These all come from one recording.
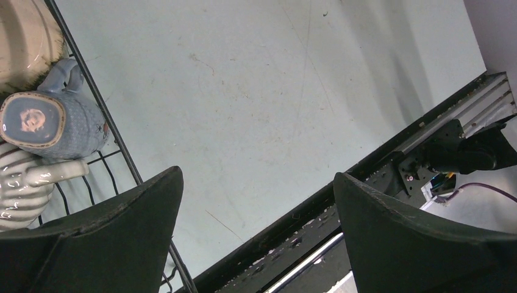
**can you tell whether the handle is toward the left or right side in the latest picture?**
left

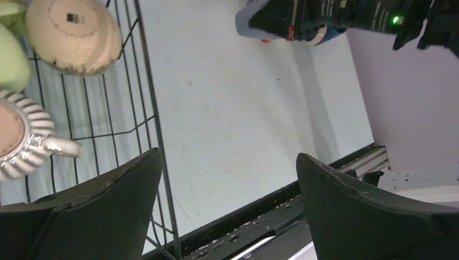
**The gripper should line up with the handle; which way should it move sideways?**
left

